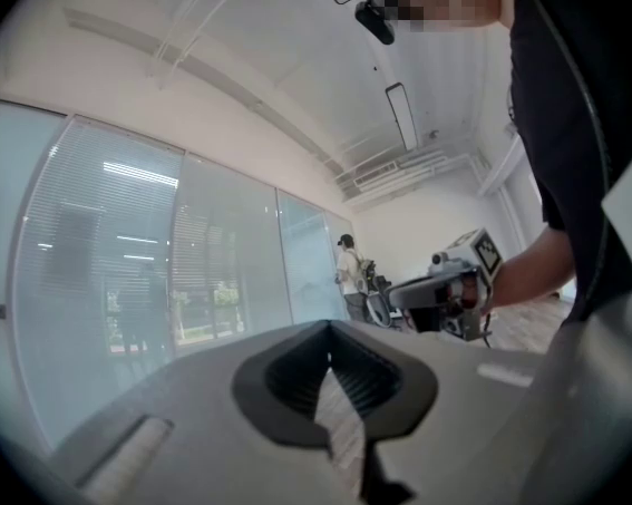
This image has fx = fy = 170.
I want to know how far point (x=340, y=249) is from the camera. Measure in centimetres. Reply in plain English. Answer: The depth of point (x=340, y=249) is 270.7 cm.
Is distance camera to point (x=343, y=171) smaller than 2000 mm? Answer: No.
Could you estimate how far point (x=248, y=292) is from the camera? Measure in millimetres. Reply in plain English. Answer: Measured from the camera, point (x=248, y=292) is 1300 mm away.
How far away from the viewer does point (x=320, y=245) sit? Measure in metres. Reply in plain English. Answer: The z-distance from the camera to point (x=320, y=245) is 2.279 m.
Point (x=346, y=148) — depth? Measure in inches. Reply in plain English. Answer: From where the picture was taken, point (x=346, y=148) is about 103.0 in away.
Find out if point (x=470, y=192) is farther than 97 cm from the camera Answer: Yes.
